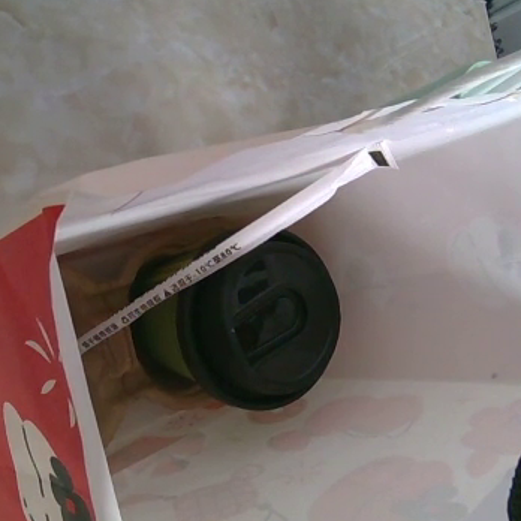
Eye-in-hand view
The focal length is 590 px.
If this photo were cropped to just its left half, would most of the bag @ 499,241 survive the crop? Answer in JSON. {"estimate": "no"}
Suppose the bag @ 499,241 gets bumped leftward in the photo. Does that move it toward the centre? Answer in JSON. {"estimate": "yes"}
